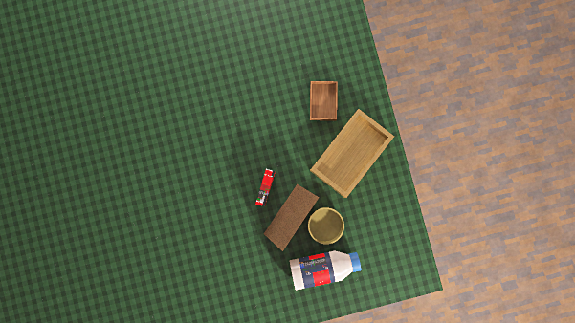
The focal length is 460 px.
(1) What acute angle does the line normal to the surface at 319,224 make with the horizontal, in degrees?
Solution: 90 degrees
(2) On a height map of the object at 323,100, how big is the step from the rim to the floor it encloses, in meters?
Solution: 0.012 meters
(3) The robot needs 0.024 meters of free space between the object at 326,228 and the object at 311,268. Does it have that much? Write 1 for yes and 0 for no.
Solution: 0
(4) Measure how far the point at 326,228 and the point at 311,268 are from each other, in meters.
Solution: 0.076 meters
